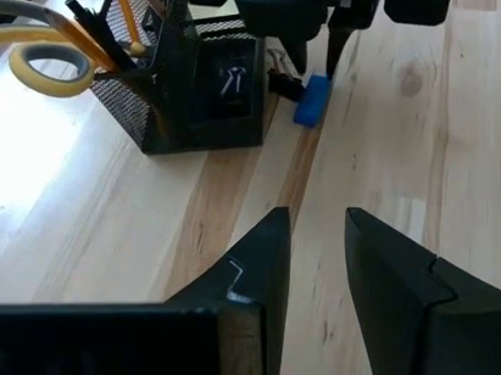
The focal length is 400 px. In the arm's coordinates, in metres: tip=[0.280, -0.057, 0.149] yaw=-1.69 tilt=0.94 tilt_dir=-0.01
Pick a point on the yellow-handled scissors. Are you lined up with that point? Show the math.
Yellow-handled scissors: at (17, 35)
Where the gripper would land if lowered straight down: (344, 333)
Error right in the image ≈ -0.153 m
Error up in the image ≈ 0.121 m
Image right, in the arm's axes = (cos(yaw), sin(yaw)) = (cos(-1.69), sin(-1.69)) = (-0.119, -0.993)
Image up, in the arm's axes = (-sin(yaw), cos(yaw)) = (0.993, -0.119)
Move = error right × image right + error up × image up = -0.153 × (-0.119, -0.993) + 0.121 × (0.993, -0.119) = (0.138, 0.138) m
Goal = tip + move = (0.280, -0.057) + (0.138, 0.138) = (0.418, 0.081) m
Distance to move = √(0.138² + 0.138²) = 0.195 m
Lined up (within 0.02 m)? 0.195 ≥ 0.02, so no
